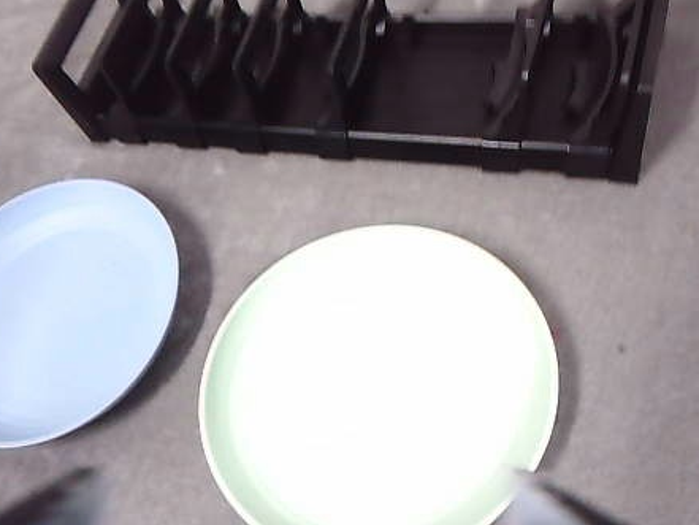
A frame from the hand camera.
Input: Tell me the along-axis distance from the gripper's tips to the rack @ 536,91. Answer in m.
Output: Approx. 0.370 m
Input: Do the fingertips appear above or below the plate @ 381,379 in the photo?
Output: Below
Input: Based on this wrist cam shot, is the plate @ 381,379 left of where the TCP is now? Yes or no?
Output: No
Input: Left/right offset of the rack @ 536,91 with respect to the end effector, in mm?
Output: 140 mm right
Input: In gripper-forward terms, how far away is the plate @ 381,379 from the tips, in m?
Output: Approx. 0.267 m
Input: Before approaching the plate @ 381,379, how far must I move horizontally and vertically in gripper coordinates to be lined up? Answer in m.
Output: 0.037 m right; 0.097 m down
